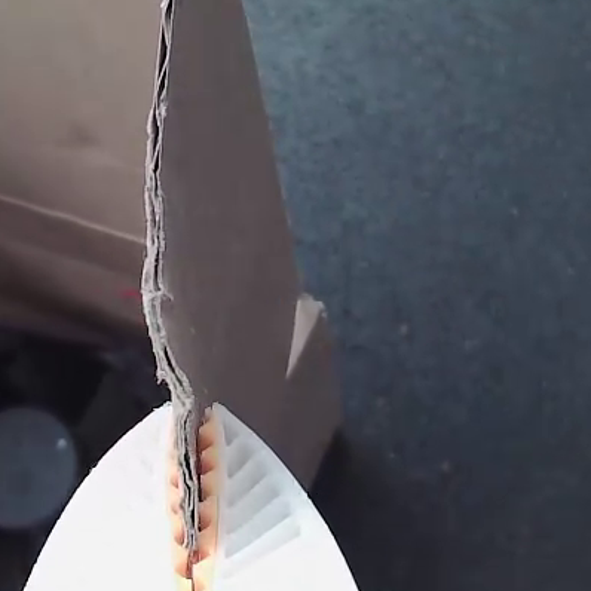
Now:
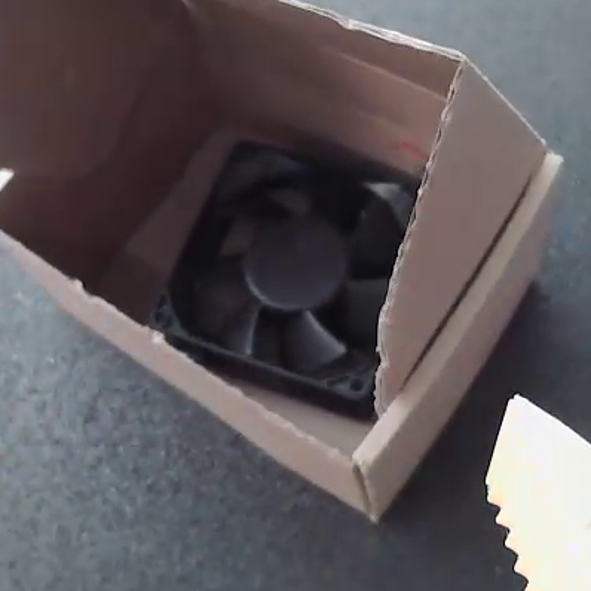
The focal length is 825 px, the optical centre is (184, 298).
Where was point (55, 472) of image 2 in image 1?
out of view
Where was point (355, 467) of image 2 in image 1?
out of view
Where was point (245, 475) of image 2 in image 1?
out of view
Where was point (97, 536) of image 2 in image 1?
out of view
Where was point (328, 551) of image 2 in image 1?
out of view
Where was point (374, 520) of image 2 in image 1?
out of view
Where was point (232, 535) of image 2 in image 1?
out of view
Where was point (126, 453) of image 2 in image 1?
out of view
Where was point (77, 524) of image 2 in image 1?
out of view
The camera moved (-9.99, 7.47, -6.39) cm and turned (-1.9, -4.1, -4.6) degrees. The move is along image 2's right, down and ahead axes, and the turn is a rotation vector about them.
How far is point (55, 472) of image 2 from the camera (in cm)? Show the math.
Match in image 1: out of view, so can't triangulate
Depth by eye ≈ 33.9 cm
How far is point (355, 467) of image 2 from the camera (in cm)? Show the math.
Match in image 1: out of view, so can't triangulate
Depth by eye ≈ 22.7 cm
